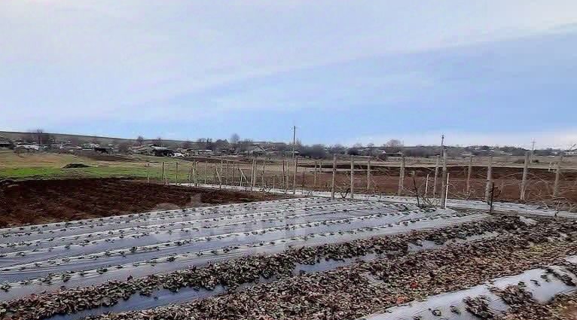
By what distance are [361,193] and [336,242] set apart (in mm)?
16996

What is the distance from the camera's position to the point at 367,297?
299 inches

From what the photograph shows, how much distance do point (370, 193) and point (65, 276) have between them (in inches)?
848

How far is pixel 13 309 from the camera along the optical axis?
6.07m

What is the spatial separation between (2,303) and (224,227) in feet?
23.4

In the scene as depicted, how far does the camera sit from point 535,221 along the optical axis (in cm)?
1624

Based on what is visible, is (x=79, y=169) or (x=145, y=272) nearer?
(x=145, y=272)

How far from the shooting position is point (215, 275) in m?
8.19

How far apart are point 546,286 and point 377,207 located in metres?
9.70

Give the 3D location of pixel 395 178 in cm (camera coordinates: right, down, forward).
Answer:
(955, 165, 4008)

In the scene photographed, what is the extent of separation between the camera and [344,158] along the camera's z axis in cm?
7859

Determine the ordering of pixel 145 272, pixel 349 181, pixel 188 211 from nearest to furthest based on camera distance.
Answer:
pixel 145 272
pixel 188 211
pixel 349 181

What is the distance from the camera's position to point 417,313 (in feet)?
21.0

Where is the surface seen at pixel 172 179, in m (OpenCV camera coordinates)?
(-11.20, 1.91, 38.50)

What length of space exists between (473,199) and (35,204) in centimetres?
2422

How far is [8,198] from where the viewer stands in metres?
24.7

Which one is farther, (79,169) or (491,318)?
(79,169)

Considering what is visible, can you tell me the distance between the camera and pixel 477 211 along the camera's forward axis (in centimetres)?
1867

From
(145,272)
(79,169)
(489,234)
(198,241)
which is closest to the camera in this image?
(145,272)

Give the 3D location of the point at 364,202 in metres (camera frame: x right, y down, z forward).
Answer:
(3.40, 1.95, 20.33)

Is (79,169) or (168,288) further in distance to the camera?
(79,169)

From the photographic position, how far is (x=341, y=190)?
28.7 metres

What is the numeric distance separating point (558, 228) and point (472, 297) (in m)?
9.31
